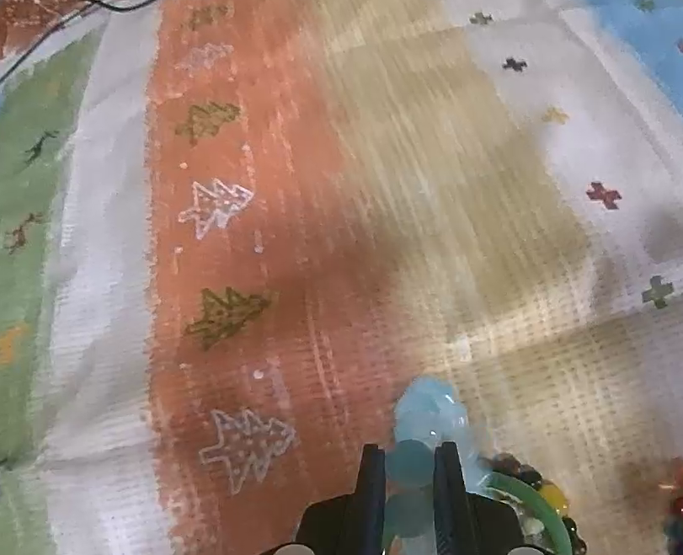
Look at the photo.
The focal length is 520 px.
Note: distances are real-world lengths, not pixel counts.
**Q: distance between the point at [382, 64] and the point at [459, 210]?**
roughly 5.0 inches

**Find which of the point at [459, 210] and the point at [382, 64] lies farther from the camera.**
The point at [382, 64] is further.

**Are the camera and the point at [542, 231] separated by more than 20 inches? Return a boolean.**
False

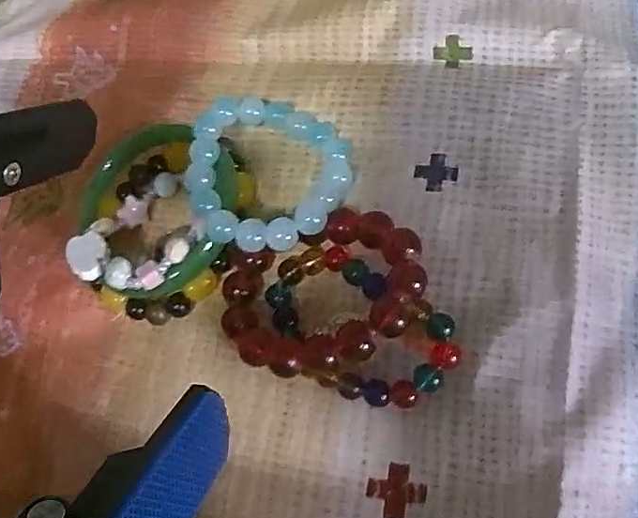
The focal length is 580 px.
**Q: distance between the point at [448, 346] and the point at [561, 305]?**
roughly 1.6 inches

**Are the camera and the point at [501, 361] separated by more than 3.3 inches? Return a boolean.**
True

